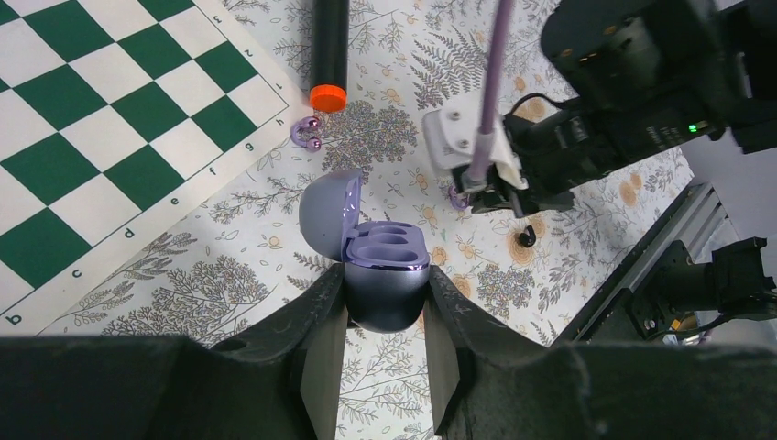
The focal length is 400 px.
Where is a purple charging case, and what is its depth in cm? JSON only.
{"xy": [378, 247], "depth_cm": 12.5}
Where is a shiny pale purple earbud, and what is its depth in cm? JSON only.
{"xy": [309, 124], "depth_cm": 34.8}
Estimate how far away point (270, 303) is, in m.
0.304
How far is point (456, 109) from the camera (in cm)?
24.8
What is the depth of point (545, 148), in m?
0.282
